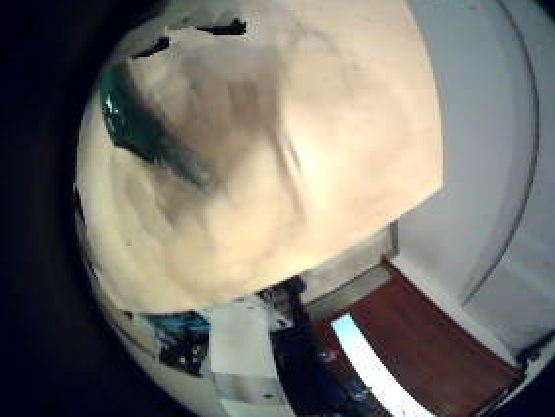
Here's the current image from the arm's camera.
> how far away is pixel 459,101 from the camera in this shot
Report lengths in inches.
5.8
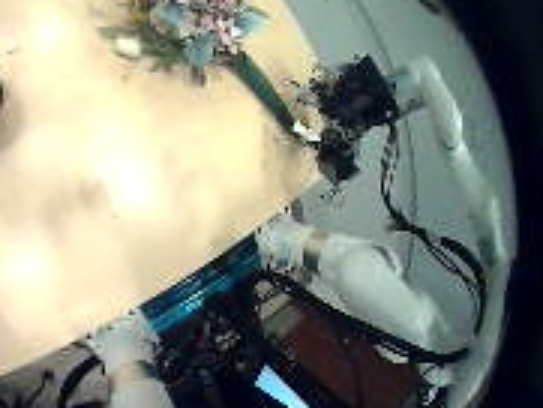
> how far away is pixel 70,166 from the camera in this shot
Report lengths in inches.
9.3
